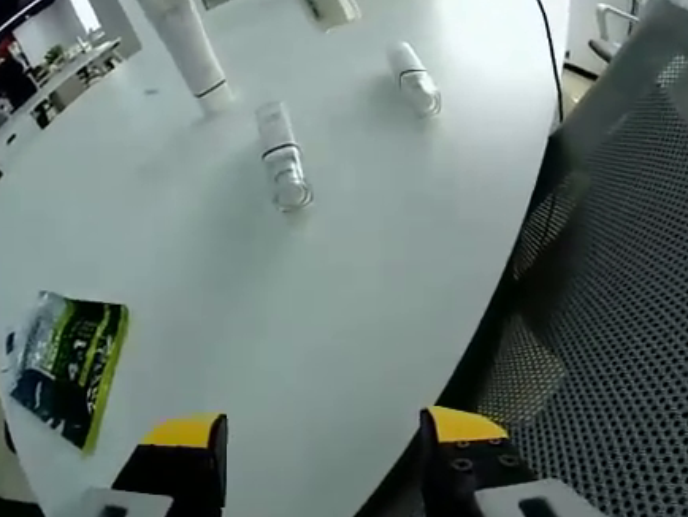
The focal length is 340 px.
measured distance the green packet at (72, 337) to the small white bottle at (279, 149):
22.4 cm
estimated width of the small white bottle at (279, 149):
2.8 cm
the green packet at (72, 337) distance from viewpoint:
21.3 cm
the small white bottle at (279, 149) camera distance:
23.7 cm
